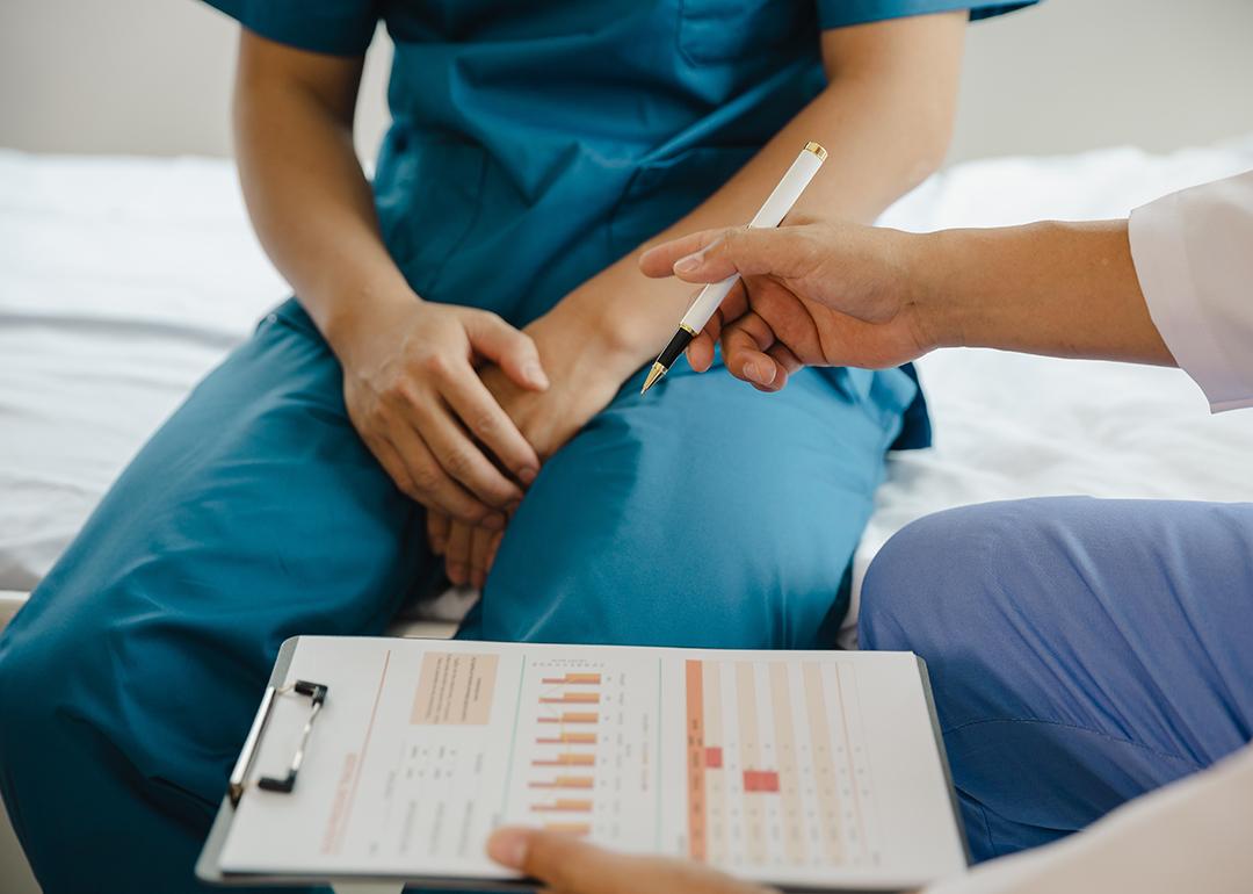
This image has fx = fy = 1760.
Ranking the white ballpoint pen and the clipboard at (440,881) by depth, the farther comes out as the white ballpoint pen.
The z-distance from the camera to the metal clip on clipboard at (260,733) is 72.5 centimeters.
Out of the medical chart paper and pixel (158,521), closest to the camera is the medical chart paper.
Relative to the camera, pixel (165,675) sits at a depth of 87.6 centimeters.
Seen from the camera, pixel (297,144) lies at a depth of 113.4 centimeters.
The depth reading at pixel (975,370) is 126.2 centimeters.
